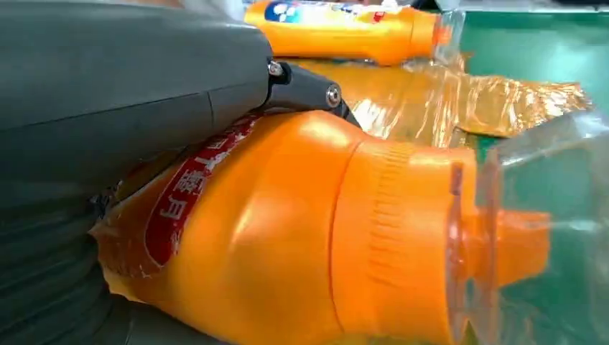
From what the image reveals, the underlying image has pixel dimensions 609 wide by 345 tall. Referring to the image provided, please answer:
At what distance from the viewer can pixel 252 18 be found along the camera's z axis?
42.3cm

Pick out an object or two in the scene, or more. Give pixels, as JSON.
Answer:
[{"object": "held bottle", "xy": [323, 245]}]

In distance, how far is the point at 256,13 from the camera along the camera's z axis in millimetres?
422
